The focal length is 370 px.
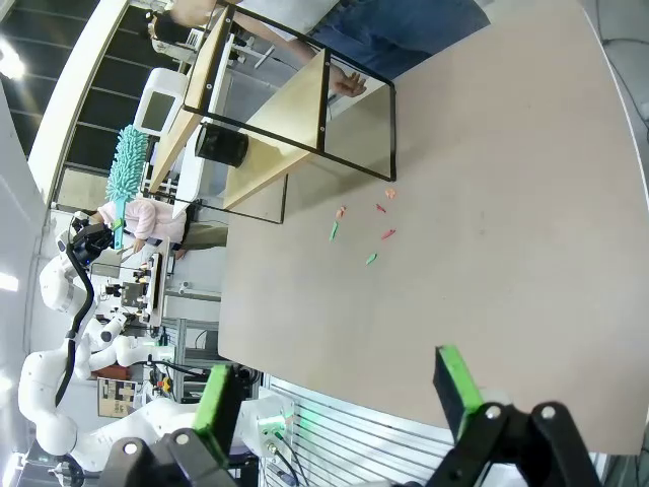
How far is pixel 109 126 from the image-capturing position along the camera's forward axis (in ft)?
16.02

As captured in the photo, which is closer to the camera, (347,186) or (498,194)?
(498,194)

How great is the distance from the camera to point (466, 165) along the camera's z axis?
18.97 inches

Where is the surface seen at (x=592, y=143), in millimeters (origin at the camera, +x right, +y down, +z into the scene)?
(309, -124, 326)

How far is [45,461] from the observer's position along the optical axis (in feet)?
9.61

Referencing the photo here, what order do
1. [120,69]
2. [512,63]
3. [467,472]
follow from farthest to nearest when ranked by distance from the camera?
[120,69] → [512,63] → [467,472]

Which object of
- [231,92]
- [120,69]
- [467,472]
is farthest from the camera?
[120,69]

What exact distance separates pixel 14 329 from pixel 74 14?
192.25 inches

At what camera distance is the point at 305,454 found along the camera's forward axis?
2.991 ft

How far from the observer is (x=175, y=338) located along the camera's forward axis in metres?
2.23

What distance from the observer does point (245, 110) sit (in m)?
2.31

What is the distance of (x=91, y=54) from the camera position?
4343 mm

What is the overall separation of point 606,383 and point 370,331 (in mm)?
383

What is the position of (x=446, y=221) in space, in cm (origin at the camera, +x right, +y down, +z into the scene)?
(17.5, -4.2, 50.1)

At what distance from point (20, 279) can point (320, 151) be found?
5.14 m

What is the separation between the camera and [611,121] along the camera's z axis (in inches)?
11.96

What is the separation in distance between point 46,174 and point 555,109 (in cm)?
595.9

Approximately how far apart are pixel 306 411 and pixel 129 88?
5992mm

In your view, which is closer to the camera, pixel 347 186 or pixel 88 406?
pixel 347 186

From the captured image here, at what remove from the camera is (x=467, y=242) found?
465 mm

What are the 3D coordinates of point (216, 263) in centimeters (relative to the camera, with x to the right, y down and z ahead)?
(-127.7, 14.6, 416.5)

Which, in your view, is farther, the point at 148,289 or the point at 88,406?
the point at 88,406

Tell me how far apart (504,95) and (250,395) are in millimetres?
2574
